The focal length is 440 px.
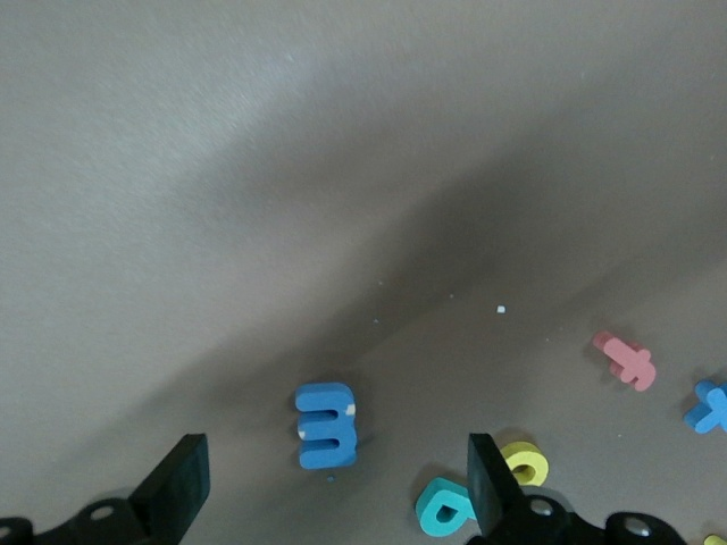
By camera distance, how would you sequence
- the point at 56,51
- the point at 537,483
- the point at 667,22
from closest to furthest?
the point at 56,51, the point at 667,22, the point at 537,483

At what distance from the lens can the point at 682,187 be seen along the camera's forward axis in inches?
7.12

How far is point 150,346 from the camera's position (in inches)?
6.71

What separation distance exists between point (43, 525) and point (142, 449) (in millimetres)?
55

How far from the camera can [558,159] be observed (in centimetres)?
17.1

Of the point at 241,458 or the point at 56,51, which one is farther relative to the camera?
the point at 241,458

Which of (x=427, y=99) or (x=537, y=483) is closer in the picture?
(x=427, y=99)

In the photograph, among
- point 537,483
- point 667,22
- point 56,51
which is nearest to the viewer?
point 56,51

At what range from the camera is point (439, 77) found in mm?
158

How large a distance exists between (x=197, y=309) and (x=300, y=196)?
0.193ft

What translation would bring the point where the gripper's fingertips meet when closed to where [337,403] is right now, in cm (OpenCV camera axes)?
(-0.1, -1.1, 1.5)

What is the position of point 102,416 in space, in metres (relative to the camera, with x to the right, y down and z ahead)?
(-0.106, 0.056, 0.175)

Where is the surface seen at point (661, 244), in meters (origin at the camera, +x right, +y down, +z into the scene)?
(0.126, -0.014, 0.186)

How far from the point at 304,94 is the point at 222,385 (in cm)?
11.7

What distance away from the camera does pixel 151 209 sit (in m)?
0.158

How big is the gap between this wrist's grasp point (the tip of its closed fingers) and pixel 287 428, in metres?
0.033

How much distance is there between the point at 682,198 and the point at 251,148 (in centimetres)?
17.5

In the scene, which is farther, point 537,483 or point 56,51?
point 537,483

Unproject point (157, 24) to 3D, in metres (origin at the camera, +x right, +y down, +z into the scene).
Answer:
(-0.069, -0.083, 0.143)

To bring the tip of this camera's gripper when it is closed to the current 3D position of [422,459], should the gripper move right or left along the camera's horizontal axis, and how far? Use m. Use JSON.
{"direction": "right", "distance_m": 0.035}

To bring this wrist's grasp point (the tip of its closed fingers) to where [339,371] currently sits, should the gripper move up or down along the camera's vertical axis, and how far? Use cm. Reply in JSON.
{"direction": "up", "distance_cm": 2.3}

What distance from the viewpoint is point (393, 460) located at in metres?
0.198

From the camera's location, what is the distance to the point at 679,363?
8.02 inches

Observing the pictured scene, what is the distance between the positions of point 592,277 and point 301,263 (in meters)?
0.122

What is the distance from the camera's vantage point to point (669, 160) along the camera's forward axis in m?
0.177

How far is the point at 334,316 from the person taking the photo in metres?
0.177

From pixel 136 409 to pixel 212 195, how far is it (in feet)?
0.303
